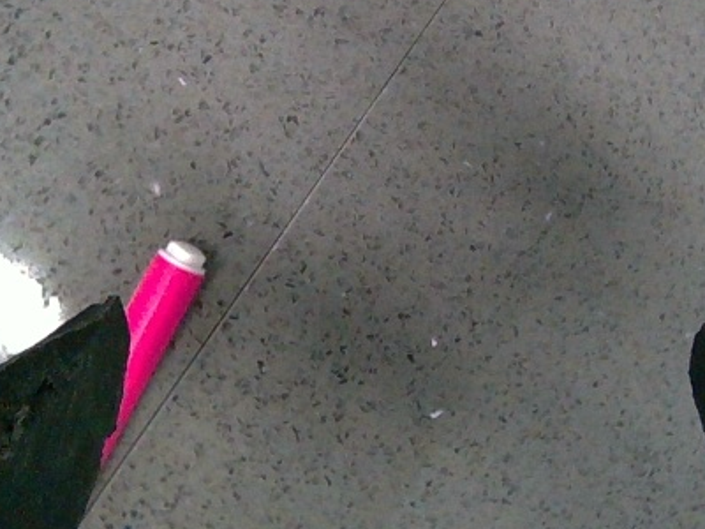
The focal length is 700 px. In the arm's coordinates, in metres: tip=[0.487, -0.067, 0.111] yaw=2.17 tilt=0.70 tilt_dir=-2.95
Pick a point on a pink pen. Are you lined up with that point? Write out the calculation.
Pink pen: at (164, 295)
Spot straight below the gripper: (245, 289)
Offset right in the image: about -0.026 m
Offset up in the image: about -0.001 m
Image right, in the arm's axes = (cos(yaw), sin(yaw)) = (cos(2.17), sin(2.17)) = (-0.564, 0.826)
Image up, in the arm's axes = (-sin(yaw), cos(yaw)) = (-0.826, -0.564)
Move = offset right * image right + offset up * image up = -0.026 * (-0.564, 0.826) + (-0.001) * (-0.826, -0.564) = (0.015, -0.021) m
Goal = tip + move = (0.487, -0.067) + (0.015, -0.021) = (0.502, -0.088) m
Distance to move = sqrt(0.015^2 + (-0.021)^2) = 0.026 m
Lined up (within 0.02 m)? 0.026 >= 0.02, so no
